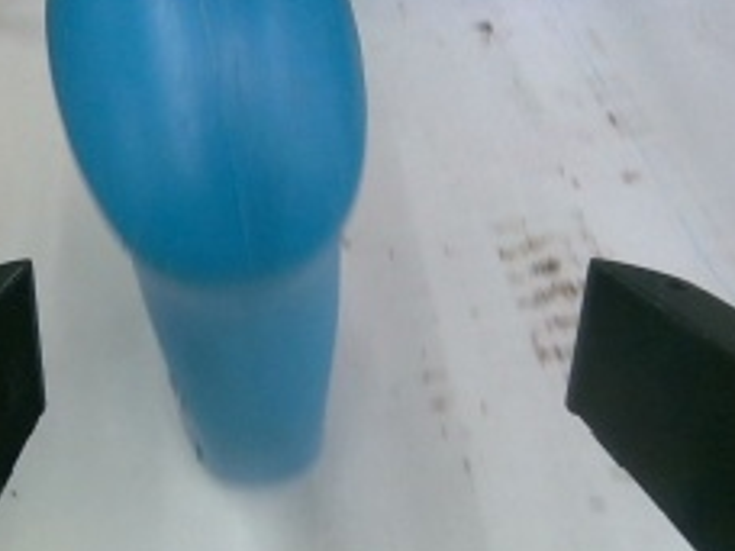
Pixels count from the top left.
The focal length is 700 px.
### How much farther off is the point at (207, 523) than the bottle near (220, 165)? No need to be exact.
121 mm

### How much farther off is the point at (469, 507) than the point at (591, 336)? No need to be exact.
131 mm

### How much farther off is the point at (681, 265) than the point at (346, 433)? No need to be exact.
48 mm

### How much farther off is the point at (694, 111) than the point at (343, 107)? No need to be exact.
224 mm

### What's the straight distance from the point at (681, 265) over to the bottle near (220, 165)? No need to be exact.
235 mm

